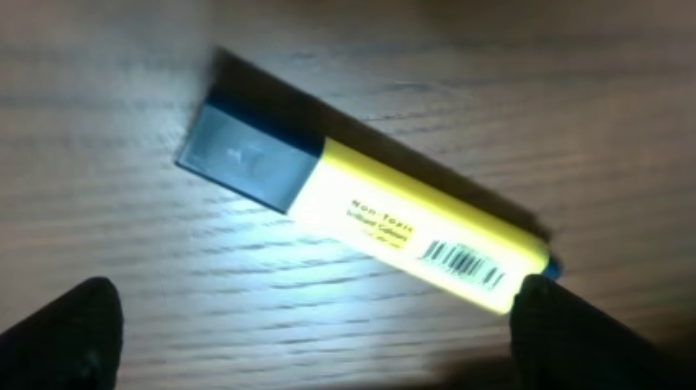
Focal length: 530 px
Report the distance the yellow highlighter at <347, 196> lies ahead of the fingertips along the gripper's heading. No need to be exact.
5 centimetres
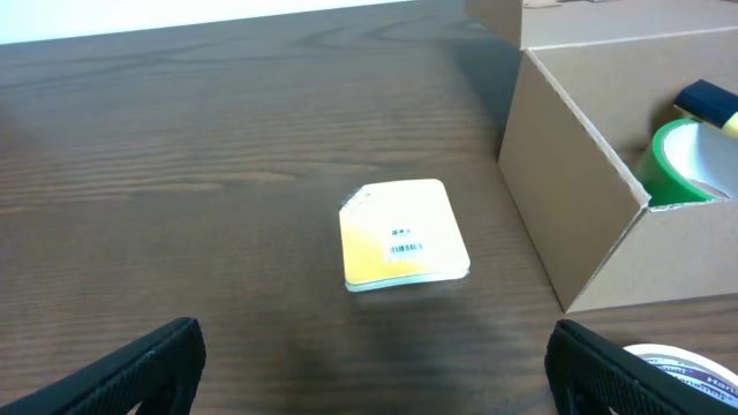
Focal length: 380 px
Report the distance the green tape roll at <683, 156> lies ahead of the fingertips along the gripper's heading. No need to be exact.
19 centimetres
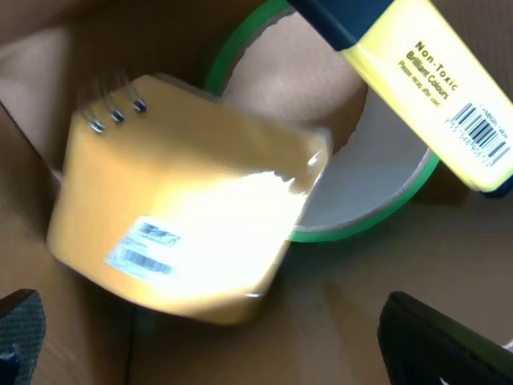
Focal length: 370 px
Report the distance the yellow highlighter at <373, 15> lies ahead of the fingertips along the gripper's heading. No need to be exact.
3 centimetres
